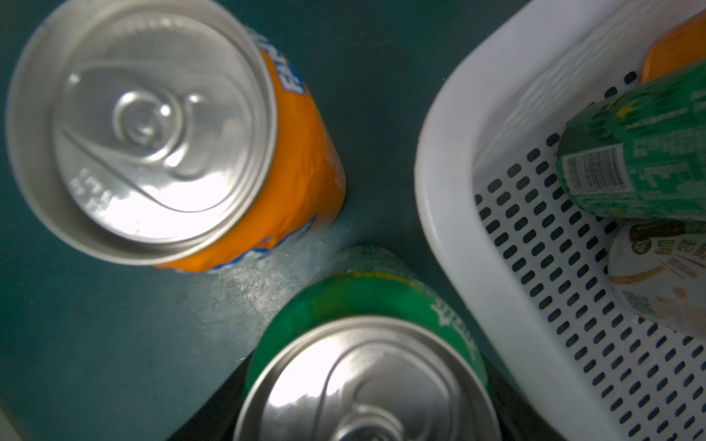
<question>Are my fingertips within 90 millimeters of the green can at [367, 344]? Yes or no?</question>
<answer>yes</answer>
